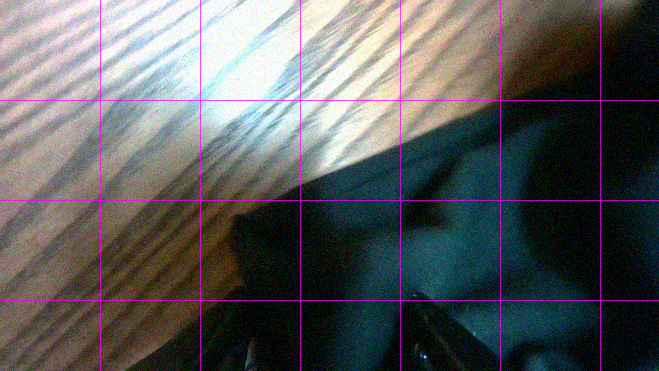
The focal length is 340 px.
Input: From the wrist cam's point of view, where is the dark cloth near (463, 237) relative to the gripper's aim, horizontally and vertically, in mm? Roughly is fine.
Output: I'd say 47 millimeters right and 6 millimeters up.
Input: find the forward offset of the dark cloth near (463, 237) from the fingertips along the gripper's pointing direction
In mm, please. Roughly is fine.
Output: Roughly 25 millimeters.
